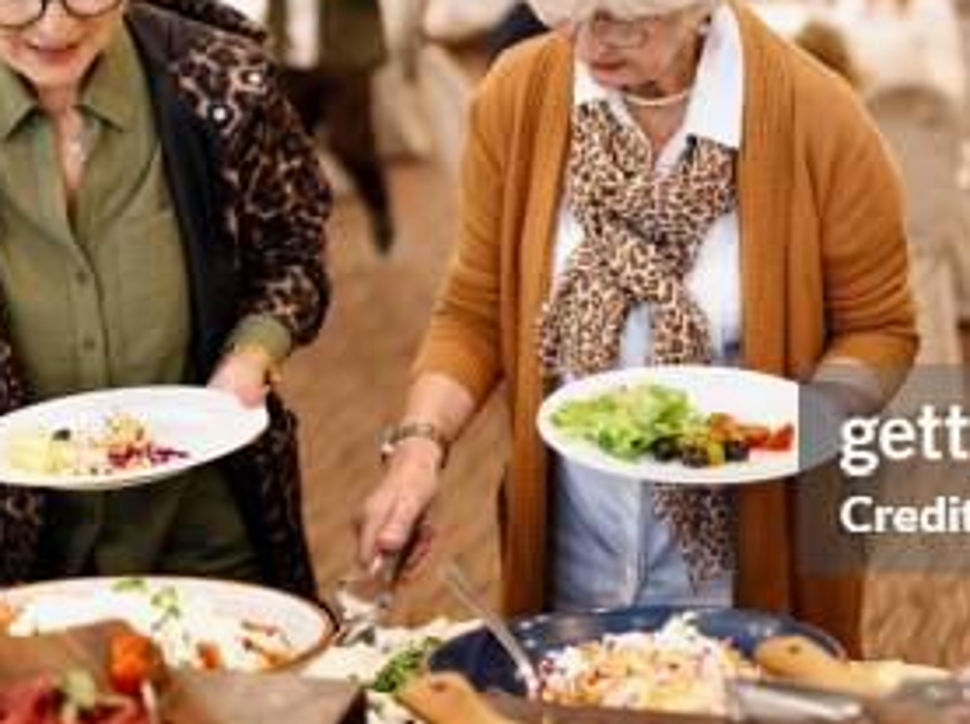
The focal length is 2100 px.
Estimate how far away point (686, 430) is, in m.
1.89
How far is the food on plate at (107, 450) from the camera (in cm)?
190.8
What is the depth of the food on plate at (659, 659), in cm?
164.2
